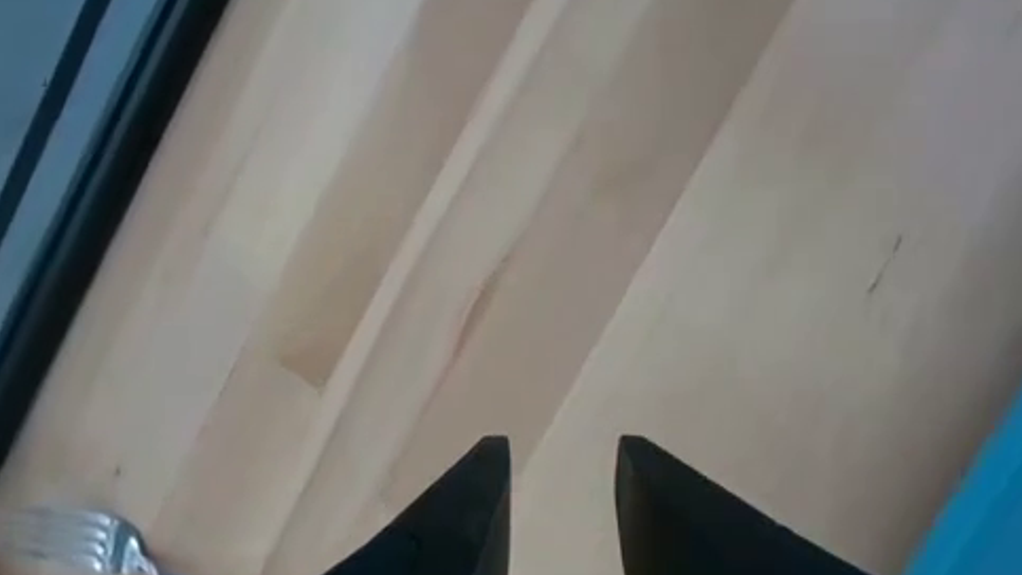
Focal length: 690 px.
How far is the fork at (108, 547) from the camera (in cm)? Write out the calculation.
True size ~ 2.8 cm
Edge pixels: (102, 573), (116, 516)
Size in pixels = sqrt((116 - 102)**2 + (573 - 516)**2) = 59 px
Distance = focal length * true size / size in pixels = 690 * 2.8 / 59 = 32.7 cm
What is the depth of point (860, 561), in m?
0.232
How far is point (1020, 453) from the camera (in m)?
0.201
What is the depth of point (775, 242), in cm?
24.6
